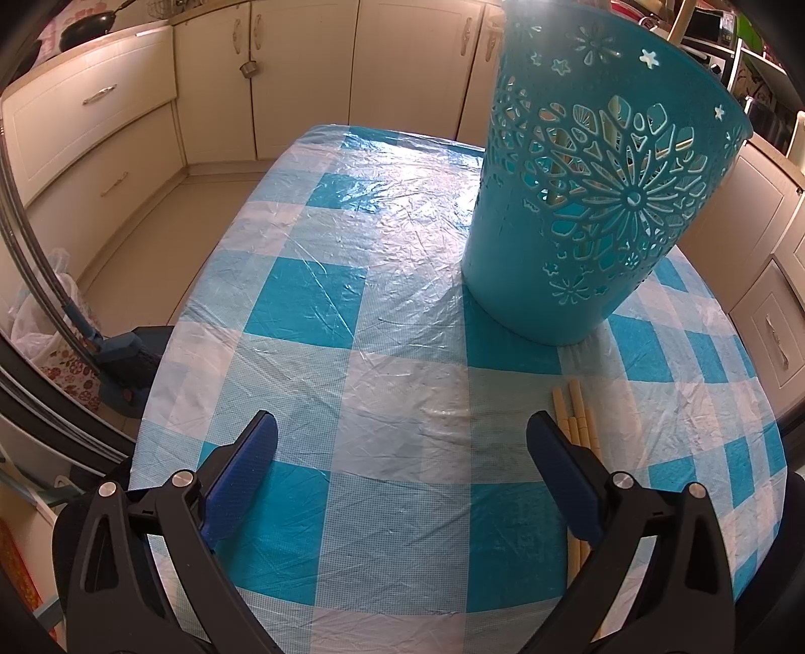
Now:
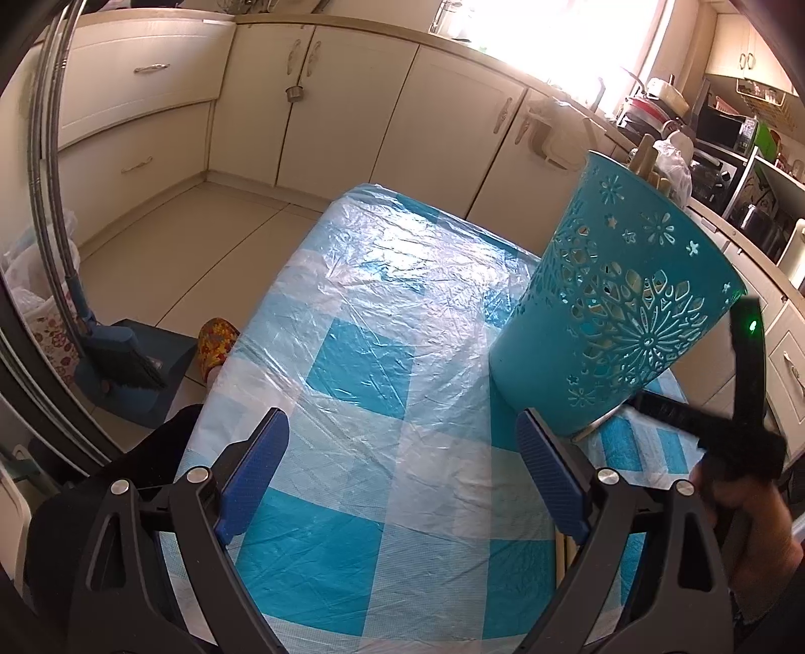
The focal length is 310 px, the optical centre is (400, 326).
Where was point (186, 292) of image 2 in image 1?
[190, 283]
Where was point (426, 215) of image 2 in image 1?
[385, 139]
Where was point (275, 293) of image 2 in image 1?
[219, 250]
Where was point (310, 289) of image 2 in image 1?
[252, 237]
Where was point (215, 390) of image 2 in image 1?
[163, 357]
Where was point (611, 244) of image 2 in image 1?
[542, 83]
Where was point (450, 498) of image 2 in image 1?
[415, 435]
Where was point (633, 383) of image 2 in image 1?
[631, 263]
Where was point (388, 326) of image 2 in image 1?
[337, 252]
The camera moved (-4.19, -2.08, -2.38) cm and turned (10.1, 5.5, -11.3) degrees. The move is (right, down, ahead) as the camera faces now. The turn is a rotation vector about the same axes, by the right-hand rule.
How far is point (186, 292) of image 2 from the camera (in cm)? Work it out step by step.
Match in image 1: (190, 283)
Lens distortion: too large to triangulate
Depth: about 68.7 cm
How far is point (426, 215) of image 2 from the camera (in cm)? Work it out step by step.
Match in image 1: (385, 139)
Lens distortion: too large to triangulate
Depth: about 34.9 cm
